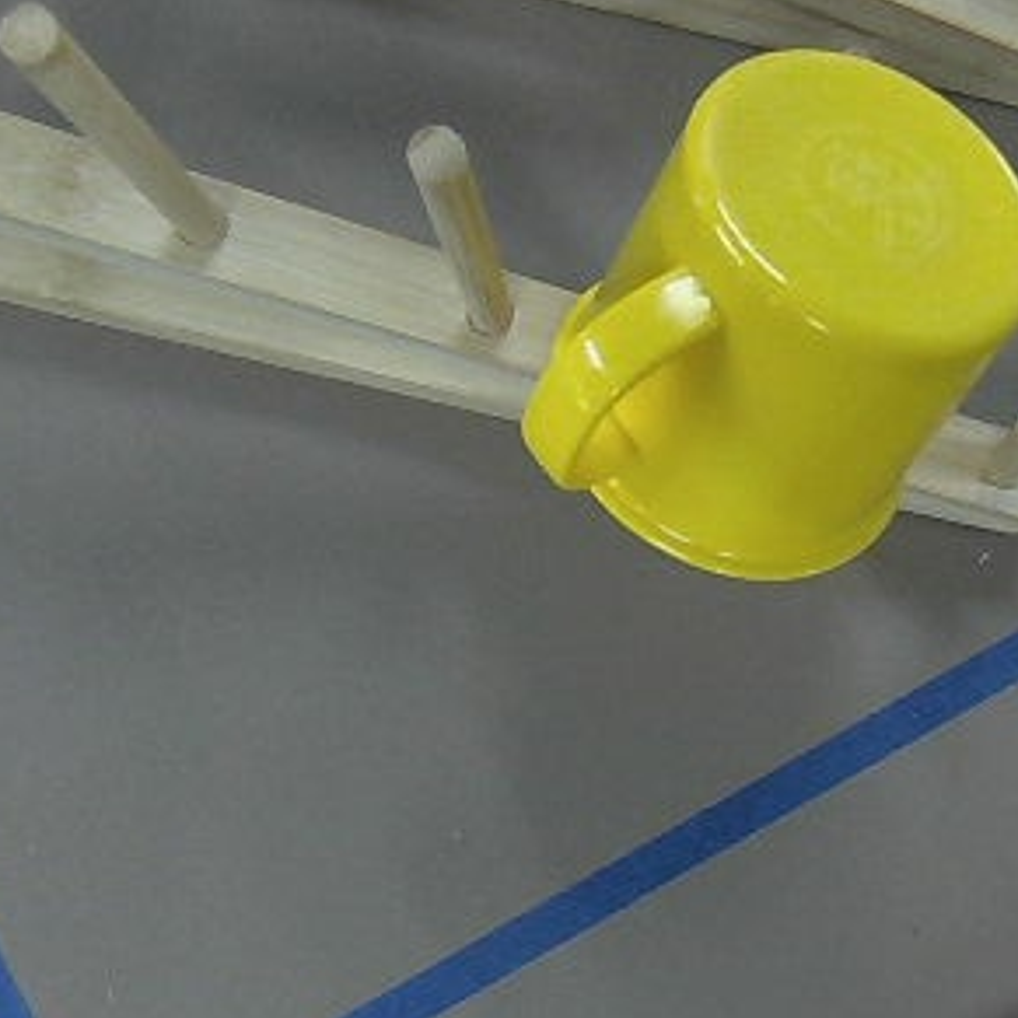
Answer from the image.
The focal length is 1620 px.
How wide does the hand have to open to take the yellow cup?
=> 6.4 cm
Check the length of the yellow cup.
=> 9.5 cm
